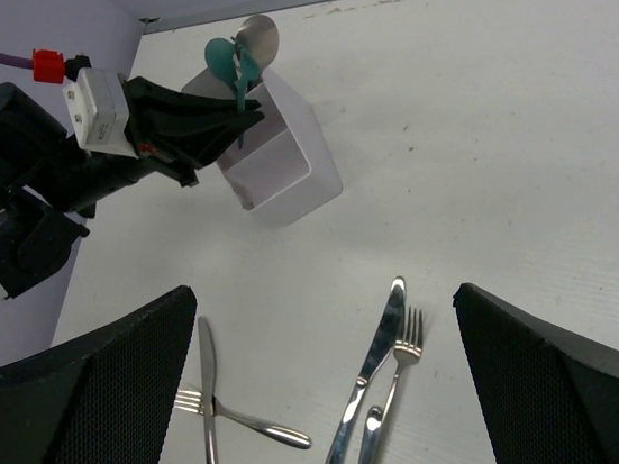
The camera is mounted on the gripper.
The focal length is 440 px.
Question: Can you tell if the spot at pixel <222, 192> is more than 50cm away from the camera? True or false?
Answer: True.

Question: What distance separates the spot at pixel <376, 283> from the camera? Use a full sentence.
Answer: The spot at pixel <376, 283> is at a depth of 46.4cm.

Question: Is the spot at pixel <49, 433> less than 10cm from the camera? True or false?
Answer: True.

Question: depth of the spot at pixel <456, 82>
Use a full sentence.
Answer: The range from the camera to the spot at pixel <456, 82> is 46.4cm.

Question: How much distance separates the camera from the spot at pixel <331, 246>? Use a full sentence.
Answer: The estimated depth of the spot at pixel <331, 246> from the camera is 50.3cm.

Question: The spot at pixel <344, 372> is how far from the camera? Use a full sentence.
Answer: The range from the camera to the spot at pixel <344, 372> is 46.1cm.

